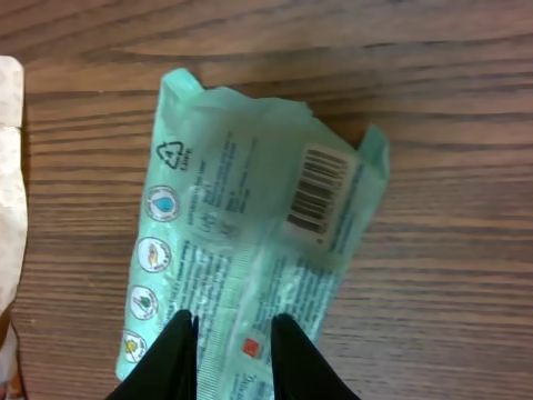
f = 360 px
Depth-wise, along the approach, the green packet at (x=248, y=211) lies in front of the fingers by 18 mm.
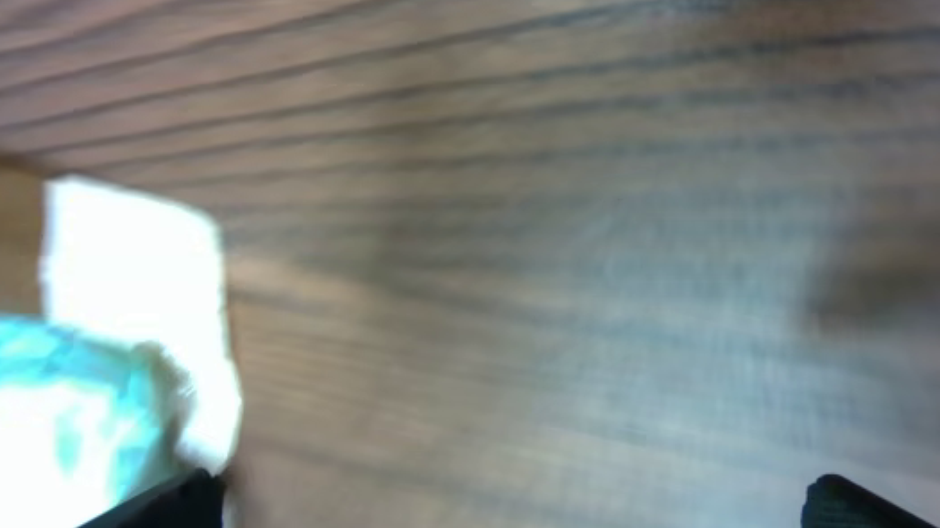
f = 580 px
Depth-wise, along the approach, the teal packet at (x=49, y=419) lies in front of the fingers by 52 mm.
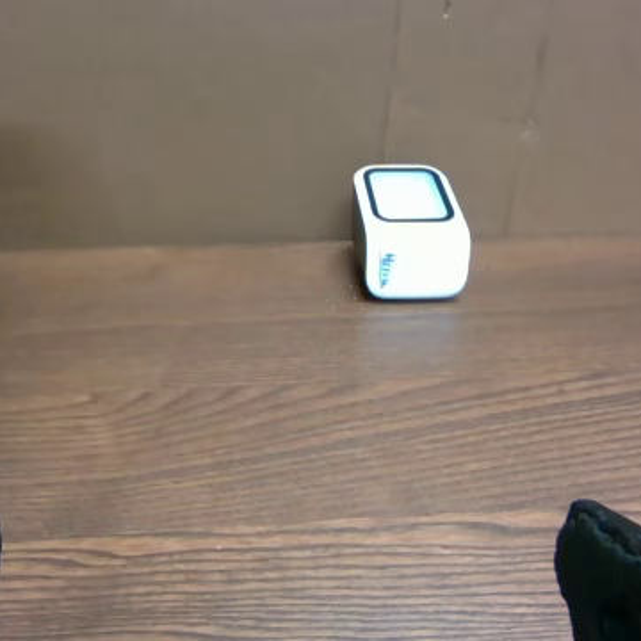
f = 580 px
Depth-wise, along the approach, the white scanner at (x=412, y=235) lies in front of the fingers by 397 mm.
